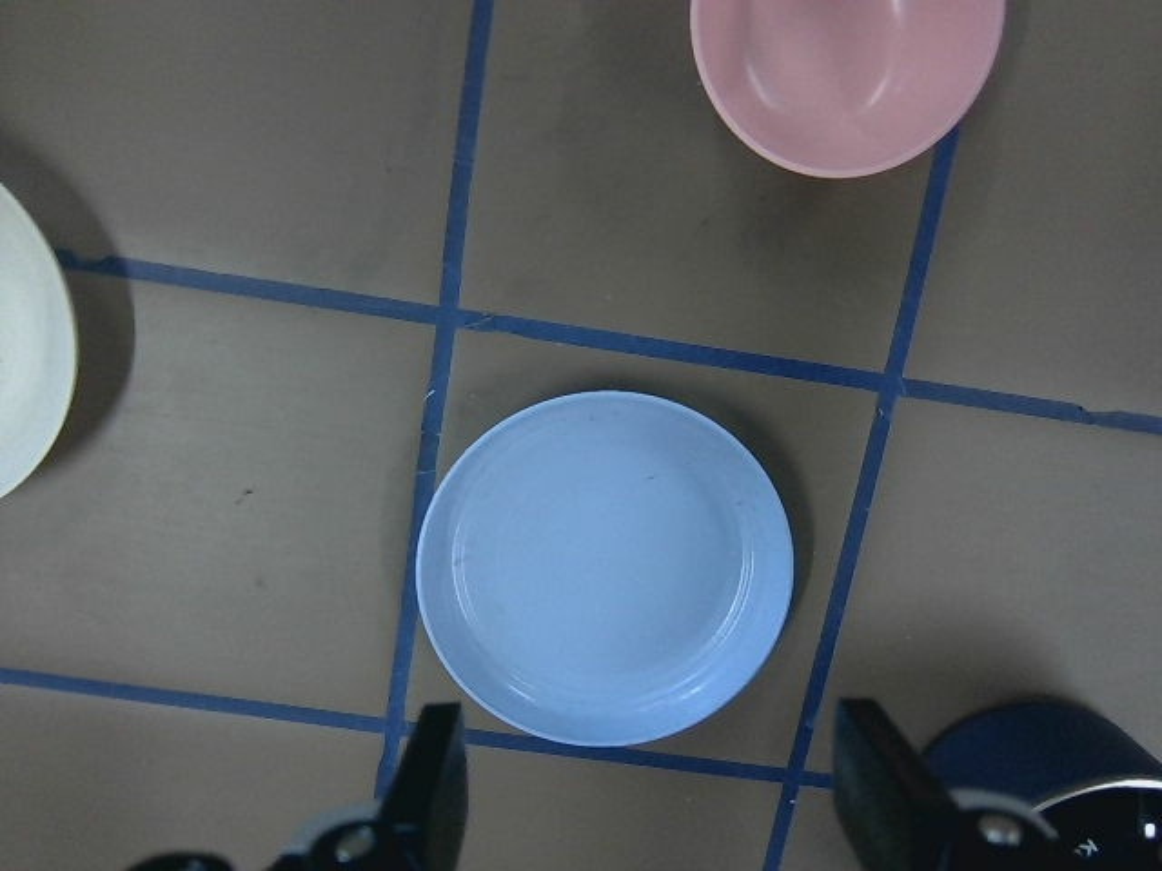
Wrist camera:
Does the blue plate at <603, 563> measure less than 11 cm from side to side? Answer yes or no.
no

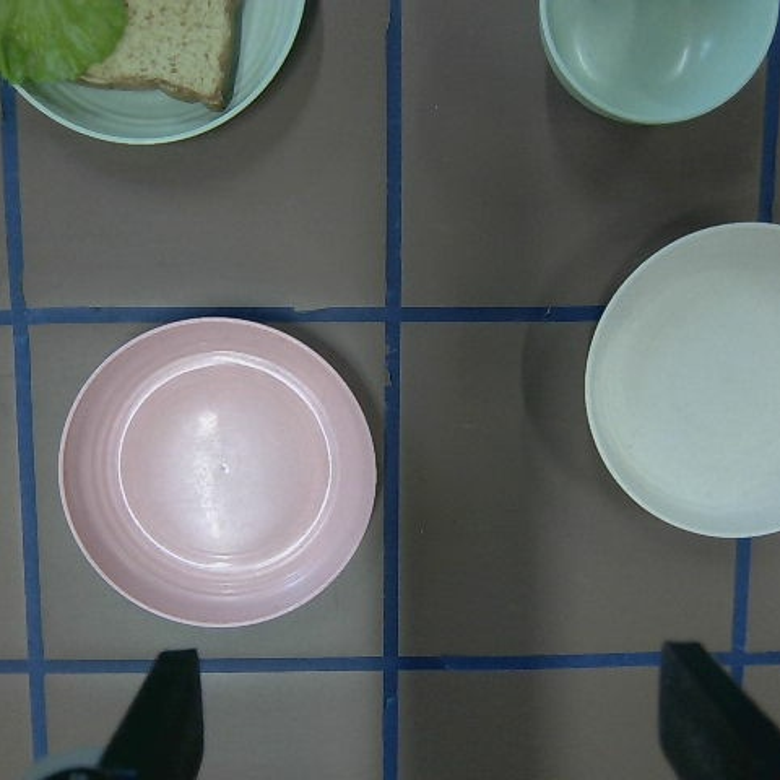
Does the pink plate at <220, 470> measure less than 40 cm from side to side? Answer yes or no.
yes

